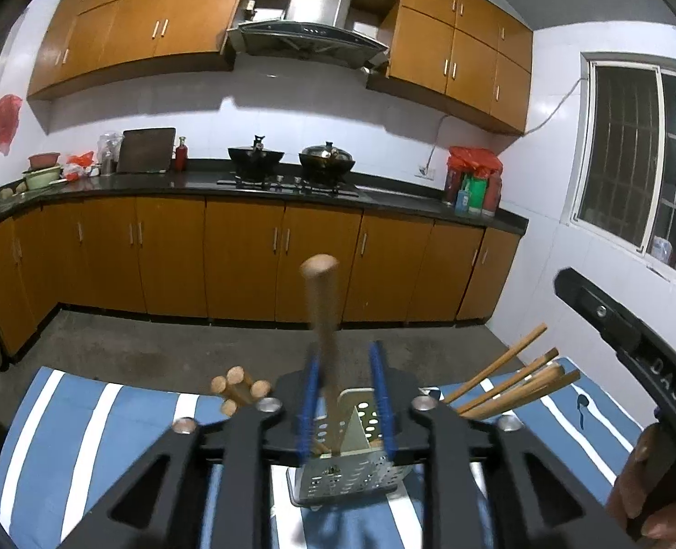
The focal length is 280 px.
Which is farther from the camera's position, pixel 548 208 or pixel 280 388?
pixel 548 208

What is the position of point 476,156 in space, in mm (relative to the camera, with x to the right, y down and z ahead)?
(1011, -872, 1760)

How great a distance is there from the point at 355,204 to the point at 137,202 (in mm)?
1085

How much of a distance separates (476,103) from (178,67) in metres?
1.874

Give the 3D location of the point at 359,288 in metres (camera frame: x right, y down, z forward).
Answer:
(0.118, 0.077, 1.545)

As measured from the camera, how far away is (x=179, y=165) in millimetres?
1475

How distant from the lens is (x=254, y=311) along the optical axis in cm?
147.3

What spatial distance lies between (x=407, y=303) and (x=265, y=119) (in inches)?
57.45

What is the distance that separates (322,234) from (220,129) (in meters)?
1.003

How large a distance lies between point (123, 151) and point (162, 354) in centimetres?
133.5

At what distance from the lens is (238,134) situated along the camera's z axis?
1549mm

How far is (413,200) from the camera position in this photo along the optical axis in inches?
67.73

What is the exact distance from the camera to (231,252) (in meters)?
1.302

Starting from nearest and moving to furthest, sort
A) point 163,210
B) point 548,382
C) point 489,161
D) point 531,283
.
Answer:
point 548,382
point 163,210
point 531,283
point 489,161

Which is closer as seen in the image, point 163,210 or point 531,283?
point 163,210

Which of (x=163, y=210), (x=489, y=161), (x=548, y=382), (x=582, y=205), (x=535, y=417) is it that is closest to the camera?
(x=548, y=382)

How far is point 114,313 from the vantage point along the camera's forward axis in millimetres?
1306

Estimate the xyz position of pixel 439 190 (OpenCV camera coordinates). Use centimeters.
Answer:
(76.4, -64.1, 197.6)

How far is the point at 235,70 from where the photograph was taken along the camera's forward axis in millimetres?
1360

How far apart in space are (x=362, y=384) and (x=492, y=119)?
1.875 meters

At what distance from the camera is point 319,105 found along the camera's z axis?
5.185ft

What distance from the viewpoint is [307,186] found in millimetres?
1396

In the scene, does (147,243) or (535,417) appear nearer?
(535,417)
